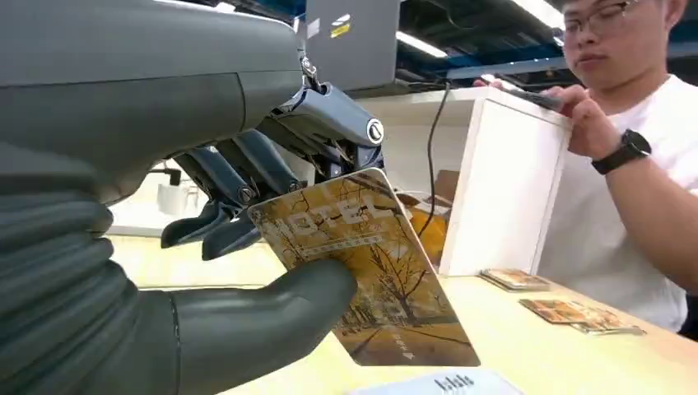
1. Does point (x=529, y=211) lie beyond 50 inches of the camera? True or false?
false
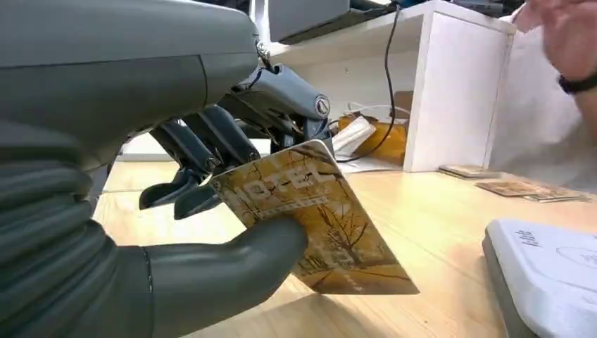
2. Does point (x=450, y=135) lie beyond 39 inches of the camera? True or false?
false
